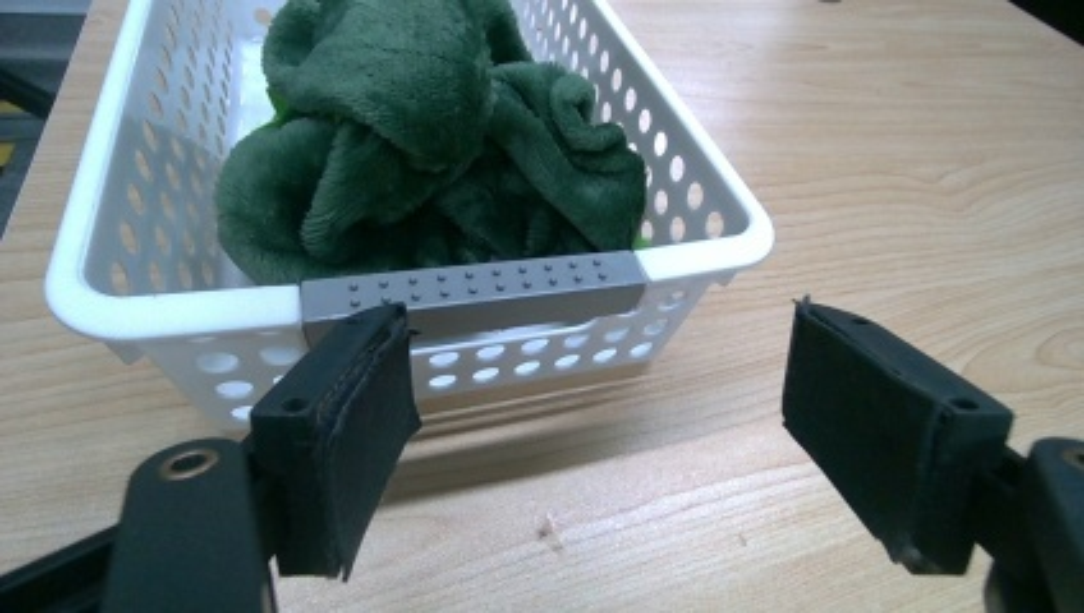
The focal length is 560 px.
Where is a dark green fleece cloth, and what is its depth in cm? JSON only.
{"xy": [430, 159], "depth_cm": 16.3}
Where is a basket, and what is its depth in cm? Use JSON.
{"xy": [550, 317], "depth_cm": 13.8}
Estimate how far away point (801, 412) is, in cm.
9.7
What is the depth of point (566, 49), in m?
0.266
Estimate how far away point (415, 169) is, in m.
0.169
